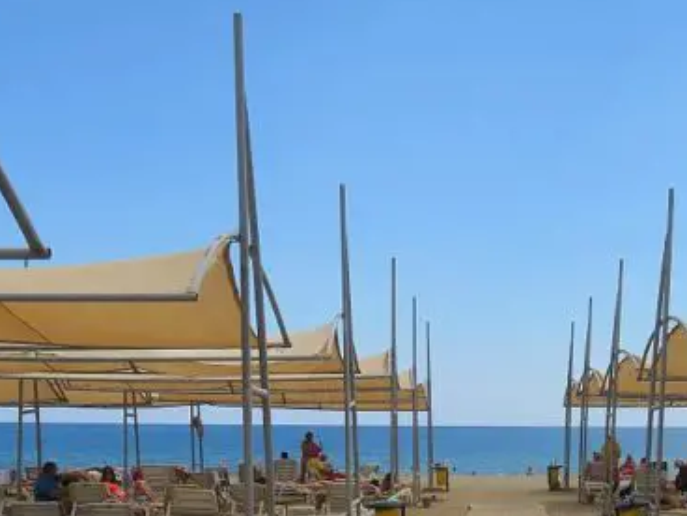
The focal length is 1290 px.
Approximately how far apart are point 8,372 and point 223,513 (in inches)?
124

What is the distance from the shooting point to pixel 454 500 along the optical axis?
2352 cm

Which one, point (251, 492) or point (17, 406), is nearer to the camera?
point (251, 492)

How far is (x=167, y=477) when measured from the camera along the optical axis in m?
19.2

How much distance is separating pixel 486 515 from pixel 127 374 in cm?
578

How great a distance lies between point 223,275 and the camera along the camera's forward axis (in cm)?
784

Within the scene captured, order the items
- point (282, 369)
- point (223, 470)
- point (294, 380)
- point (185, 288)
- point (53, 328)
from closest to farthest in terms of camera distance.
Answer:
point (185, 288) → point (53, 328) → point (282, 369) → point (294, 380) → point (223, 470)

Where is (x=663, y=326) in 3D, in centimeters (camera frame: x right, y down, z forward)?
(305, 65, 1210)

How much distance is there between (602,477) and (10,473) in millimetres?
10804

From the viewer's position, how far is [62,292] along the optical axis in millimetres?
7633

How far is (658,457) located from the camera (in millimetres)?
12259

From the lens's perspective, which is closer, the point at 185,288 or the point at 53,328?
the point at 185,288

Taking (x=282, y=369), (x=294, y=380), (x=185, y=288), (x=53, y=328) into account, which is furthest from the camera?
(x=294, y=380)

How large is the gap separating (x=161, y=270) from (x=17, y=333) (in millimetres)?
2054

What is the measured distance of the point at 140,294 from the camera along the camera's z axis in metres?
7.29

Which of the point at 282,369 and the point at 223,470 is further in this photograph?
the point at 223,470

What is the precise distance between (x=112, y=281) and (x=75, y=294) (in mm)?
482

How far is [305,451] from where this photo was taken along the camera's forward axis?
21542 millimetres

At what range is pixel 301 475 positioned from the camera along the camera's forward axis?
22.4 m

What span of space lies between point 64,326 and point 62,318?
11.2 inches

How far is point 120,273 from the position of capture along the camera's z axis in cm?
818

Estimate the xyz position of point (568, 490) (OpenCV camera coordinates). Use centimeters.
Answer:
(474, 491, 2689)

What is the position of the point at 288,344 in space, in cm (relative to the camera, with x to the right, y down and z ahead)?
(-36, 59, 892)
